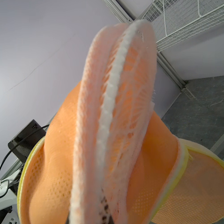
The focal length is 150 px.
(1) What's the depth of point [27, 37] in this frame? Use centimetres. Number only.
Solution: 61.5
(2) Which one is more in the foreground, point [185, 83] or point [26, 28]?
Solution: point [26, 28]
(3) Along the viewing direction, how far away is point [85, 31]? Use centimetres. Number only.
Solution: 70.2
